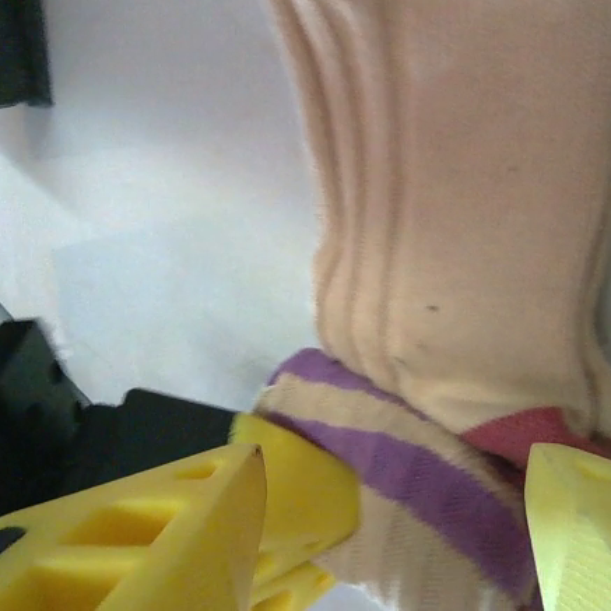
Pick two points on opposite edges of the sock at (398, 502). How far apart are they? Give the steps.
Actual span ≈ 4.4 cm
Endpoints: (346, 582), (447, 431)
Apparent span = √((447 - 346)² + (582 - 431)²) = 182 px
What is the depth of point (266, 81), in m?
0.158
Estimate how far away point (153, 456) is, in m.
0.132
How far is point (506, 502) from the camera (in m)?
0.114
